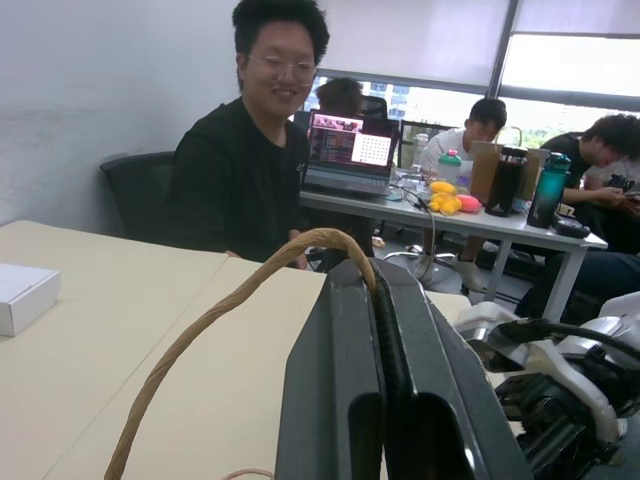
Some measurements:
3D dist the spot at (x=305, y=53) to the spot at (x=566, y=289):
102.0 cm
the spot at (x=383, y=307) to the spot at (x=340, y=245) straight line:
1.7 cm
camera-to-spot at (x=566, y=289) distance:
119.3 cm
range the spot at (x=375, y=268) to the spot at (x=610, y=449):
26.2 cm
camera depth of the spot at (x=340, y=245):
8.5 cm
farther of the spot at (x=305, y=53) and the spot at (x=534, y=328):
the spot at (x=305, y=53)
